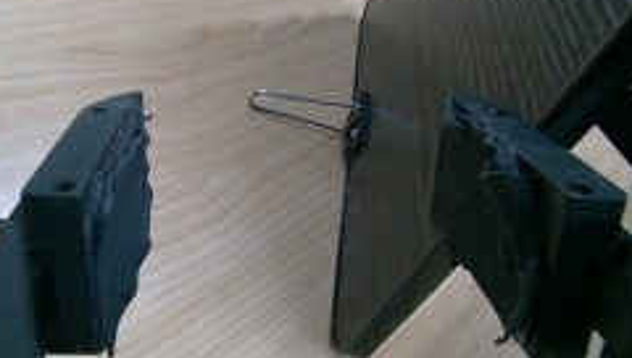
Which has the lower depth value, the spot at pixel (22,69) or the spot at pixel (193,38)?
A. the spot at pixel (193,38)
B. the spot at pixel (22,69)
B
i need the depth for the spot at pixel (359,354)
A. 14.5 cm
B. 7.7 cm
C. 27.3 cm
C
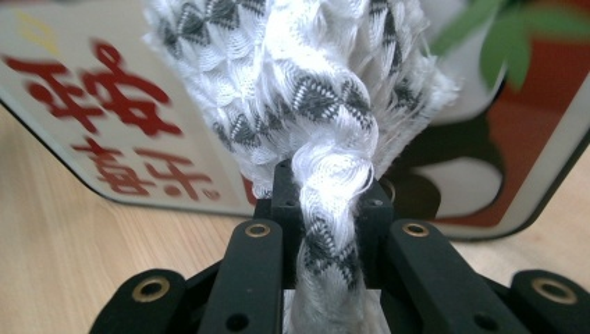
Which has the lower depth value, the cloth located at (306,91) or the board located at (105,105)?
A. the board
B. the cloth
B
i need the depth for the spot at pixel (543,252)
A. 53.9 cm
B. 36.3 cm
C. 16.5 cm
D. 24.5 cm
C
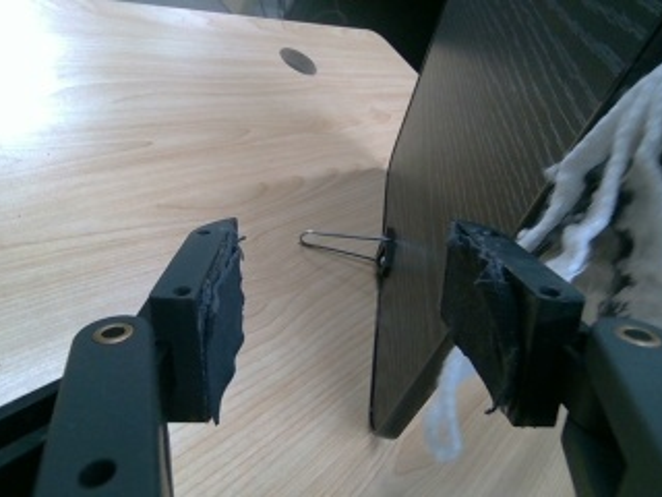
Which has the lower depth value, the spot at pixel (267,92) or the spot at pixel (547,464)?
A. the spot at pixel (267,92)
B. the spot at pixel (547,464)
B
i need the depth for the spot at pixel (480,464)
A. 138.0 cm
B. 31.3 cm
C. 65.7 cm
B
